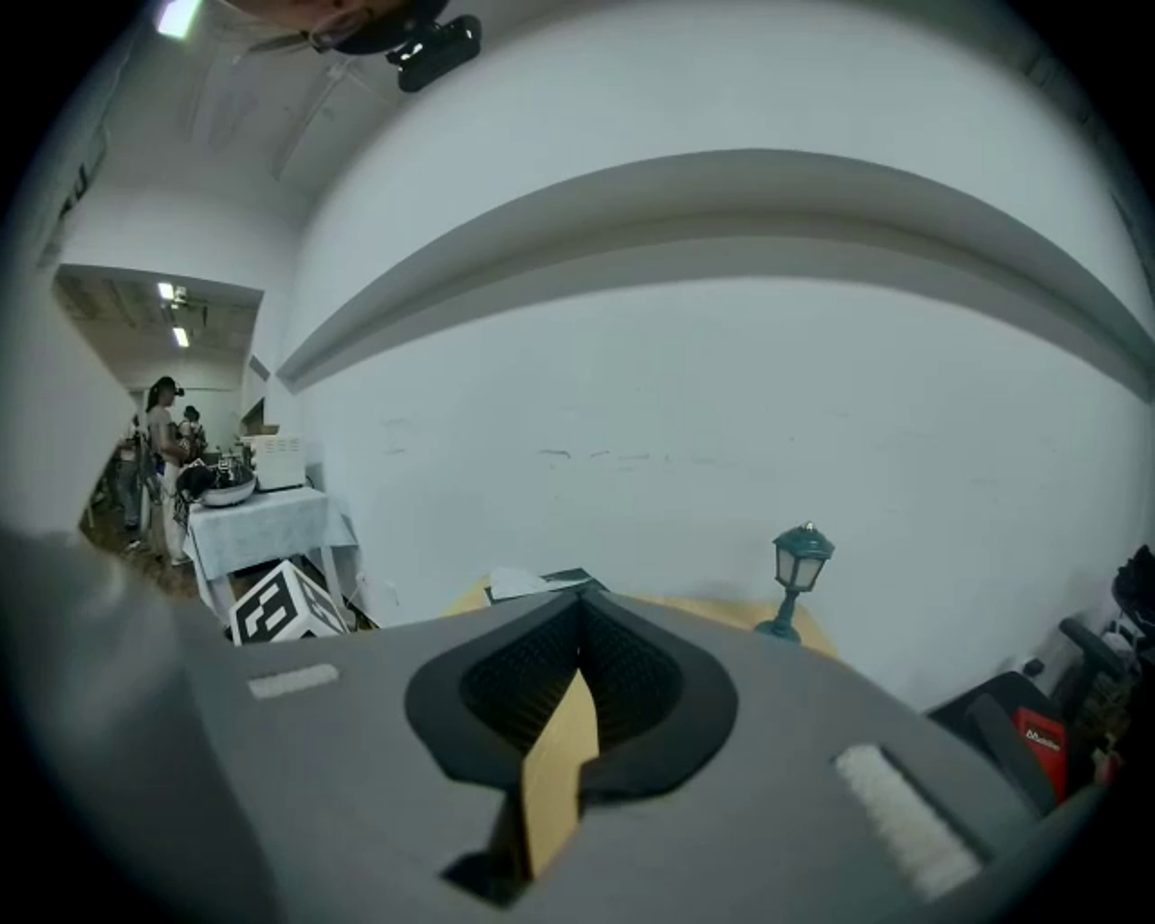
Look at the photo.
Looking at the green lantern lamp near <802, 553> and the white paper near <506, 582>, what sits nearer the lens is the green lantern lamp.
